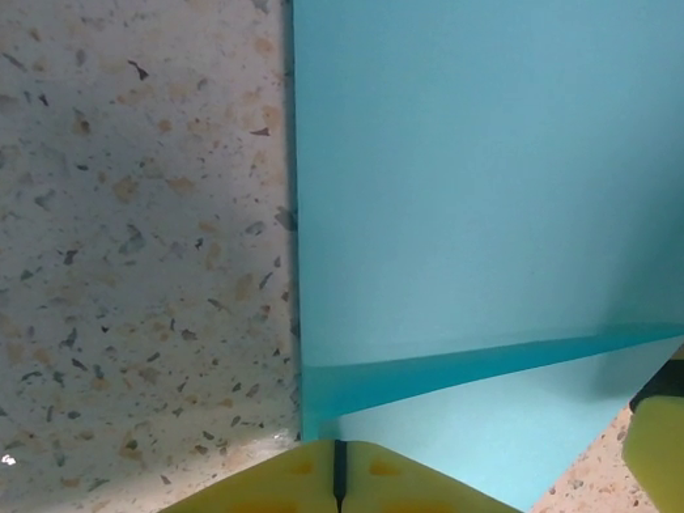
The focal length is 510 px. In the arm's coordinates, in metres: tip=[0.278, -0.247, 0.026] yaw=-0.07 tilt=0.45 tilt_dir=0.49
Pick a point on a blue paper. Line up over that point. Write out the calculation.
Blue paper: pixel (510, 128)
Where the gripper would land: (318, 434)
Offset right in the image ≈ 0.041 m
Offset up in the image ≈ 0.060 m
Image right, in the arm's axes = (cos(yaw), sin(yaw)) = (cos(-0.07), sin(-0.07)) = (0.998, -0.070)
Image up, in the arm's axes = (-sin(yaw), cos(yaw)) = (0.070, 0.998)
Move = offset right × image right + offset up × image up = 0.041 × (0.998, -0.070) + 0.060 × (0.070, 0.998) = (0.045, 0.057) m
Goal = tip + move = (0.278, -0.247) + (0.045, 0.057) = (0.323, -0.190) m
Length of the move = √(0.045² + 0.057²) = 0.073 m
Lined up already (within 0.02 m)? 0.073 ≥ 0.02, so no
